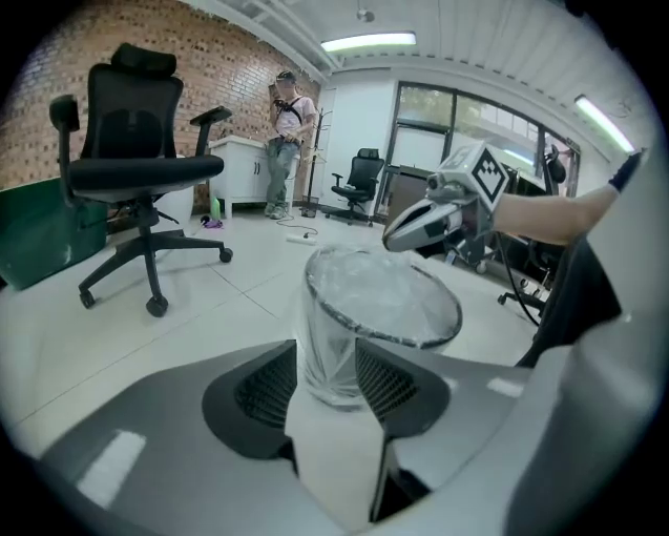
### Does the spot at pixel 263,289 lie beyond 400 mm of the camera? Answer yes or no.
Yes.

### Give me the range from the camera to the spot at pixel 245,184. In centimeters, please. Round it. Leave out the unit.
138

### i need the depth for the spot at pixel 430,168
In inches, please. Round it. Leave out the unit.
83

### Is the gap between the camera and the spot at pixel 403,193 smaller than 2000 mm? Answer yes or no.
Yes.

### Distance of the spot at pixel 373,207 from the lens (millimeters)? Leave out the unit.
2526

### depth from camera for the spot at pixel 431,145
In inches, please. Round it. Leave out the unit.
78

